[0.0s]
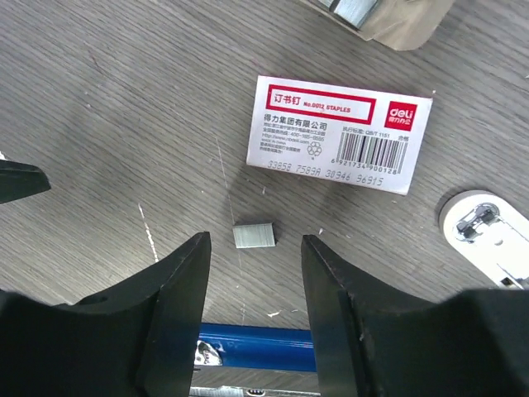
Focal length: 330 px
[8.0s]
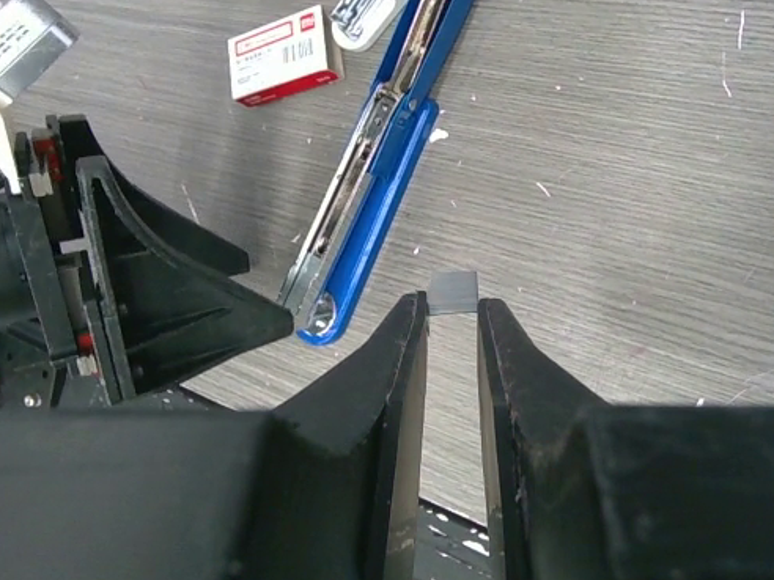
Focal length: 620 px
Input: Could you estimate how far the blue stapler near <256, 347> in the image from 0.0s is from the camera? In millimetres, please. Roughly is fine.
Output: 186
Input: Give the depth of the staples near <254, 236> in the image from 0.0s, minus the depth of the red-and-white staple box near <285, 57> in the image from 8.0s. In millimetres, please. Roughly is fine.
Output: -177
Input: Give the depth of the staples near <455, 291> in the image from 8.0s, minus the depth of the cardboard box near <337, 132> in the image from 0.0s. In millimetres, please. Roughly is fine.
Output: 26
